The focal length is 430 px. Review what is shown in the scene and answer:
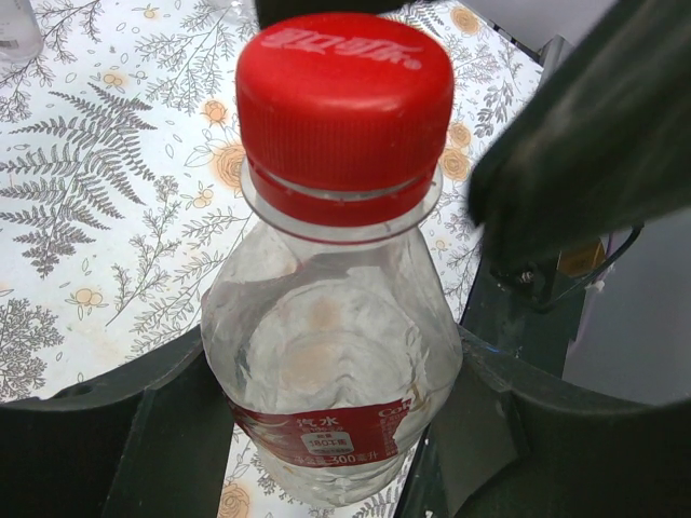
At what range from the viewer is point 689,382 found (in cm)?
46.9

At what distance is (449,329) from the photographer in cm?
10.0

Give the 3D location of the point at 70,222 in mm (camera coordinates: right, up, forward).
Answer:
(-186, 28, 294)

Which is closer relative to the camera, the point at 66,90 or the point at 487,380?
the point at 487,380

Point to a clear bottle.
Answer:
(329, 368)

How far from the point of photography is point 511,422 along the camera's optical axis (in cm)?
6.9

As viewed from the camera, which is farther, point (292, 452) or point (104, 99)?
point (104, 99)

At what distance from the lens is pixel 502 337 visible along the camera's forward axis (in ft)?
1.300

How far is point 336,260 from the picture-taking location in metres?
0.074

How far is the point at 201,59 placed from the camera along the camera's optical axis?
37.0 cm

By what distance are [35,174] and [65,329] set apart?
0.114 m

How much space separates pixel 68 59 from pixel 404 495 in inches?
16.79

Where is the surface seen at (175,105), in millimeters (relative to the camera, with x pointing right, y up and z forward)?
(-134, 131, 348)

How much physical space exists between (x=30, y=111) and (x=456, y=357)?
0.353 metres

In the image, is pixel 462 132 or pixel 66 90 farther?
pixel 462 132

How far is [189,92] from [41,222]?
157mm

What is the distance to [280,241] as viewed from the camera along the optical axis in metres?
0.075

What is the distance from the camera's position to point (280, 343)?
84mm

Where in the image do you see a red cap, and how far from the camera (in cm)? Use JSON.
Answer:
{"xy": [343, 108], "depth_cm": 4.8}
